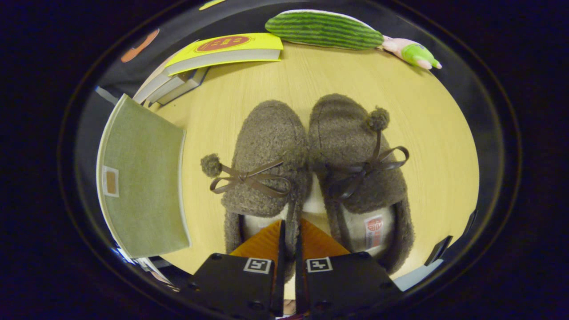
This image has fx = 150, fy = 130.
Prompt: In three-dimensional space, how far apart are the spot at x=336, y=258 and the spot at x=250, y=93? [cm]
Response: 28.2 cm.

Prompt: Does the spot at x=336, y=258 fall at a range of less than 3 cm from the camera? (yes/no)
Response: No.

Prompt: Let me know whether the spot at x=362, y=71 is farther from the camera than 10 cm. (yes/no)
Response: Yes.

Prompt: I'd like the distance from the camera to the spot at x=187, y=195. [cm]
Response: 20.6 cm.

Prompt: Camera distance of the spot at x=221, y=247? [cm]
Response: 17.8 cm.

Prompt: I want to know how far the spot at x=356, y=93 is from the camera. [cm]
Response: 19.0 cm.

